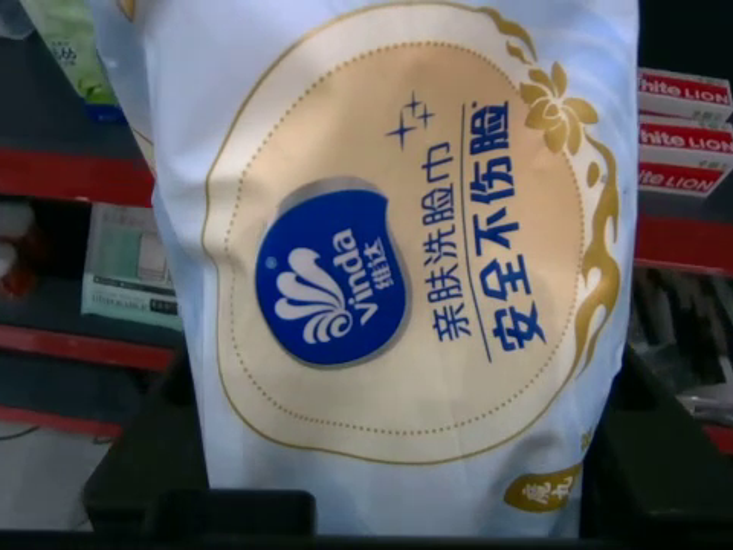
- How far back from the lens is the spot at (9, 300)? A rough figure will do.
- approximately 79 centimetres
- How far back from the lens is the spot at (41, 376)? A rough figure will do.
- approximately 109 centimetres
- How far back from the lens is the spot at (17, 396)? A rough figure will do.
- approximately 108 centimetres
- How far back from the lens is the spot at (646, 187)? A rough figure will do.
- approximately 38 centimetres
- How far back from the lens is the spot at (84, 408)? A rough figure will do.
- approximately 107 centimetres
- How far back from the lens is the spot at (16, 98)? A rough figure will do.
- approximately 43 centimetres
